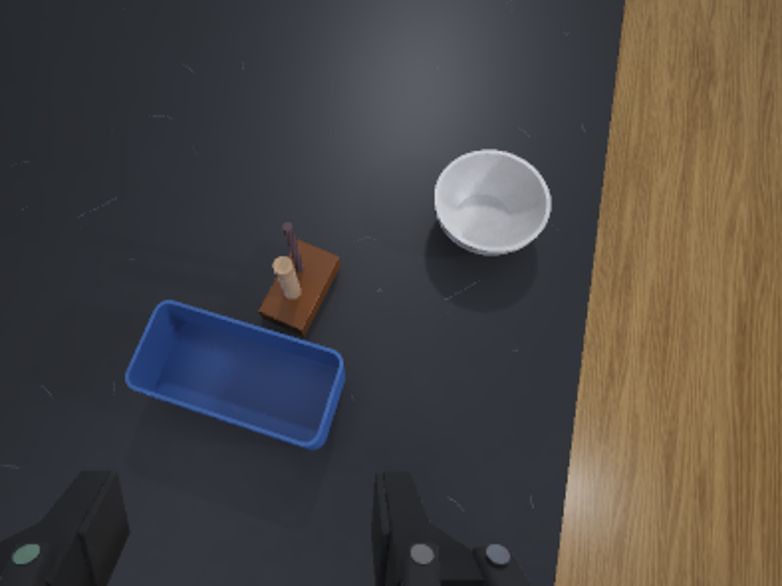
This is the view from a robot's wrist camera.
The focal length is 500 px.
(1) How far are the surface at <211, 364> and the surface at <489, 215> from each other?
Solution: roughly 23.8 centimeters
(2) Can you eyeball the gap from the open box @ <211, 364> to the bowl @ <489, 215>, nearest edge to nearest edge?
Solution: roughly 11.8 centimeters
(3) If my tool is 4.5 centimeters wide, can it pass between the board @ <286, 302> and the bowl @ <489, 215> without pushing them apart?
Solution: yes
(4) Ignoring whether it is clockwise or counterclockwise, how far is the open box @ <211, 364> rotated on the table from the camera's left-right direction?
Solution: roughly 16 degrees
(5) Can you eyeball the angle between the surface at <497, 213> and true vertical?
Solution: roughly 89 degrees
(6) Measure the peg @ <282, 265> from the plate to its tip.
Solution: roughly 4.7 centimeters
